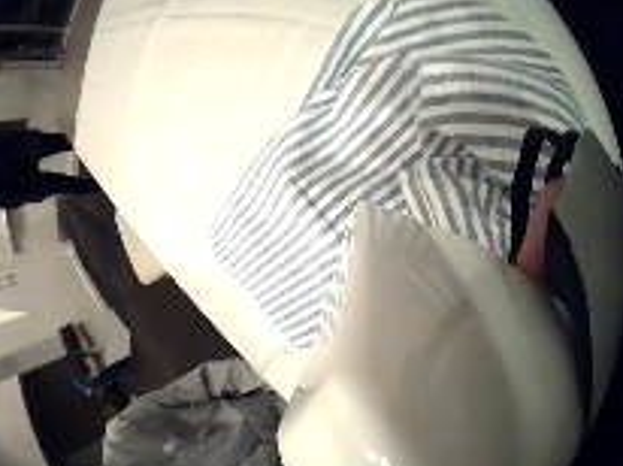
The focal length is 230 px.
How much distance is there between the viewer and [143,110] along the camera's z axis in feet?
0.918

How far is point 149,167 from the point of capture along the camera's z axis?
0.990 feet

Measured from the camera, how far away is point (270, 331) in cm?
27.7

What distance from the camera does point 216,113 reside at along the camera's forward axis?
0.234 metres

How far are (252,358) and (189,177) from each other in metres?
0.274

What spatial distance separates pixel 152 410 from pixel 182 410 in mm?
72

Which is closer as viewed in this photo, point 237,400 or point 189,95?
point 189,95

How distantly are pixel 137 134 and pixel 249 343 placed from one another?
381 millimetres

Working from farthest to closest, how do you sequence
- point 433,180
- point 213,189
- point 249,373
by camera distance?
point 249,373 → point 213,189 → point 433,180

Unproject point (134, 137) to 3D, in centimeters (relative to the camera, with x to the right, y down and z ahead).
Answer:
(-28.1, -17.1, 30.1)

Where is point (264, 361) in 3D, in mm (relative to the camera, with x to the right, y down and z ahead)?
(-56, 180, 296)

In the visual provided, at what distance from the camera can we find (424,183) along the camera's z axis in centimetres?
18.1

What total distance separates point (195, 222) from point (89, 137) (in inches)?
17.16

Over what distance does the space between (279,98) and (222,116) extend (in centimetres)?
7.5

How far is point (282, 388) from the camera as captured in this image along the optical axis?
296mm

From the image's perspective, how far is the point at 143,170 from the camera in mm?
309

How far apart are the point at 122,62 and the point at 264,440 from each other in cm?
84.2

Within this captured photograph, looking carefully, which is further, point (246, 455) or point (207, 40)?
point (246, 455)

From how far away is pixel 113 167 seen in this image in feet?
1.142

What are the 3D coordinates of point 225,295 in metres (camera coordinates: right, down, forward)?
(-0.113, 0.085, 0.296)

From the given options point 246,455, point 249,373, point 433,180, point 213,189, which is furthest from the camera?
point 249,373

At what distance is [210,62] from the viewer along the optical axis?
8.67 inches

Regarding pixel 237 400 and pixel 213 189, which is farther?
pixel 237 400
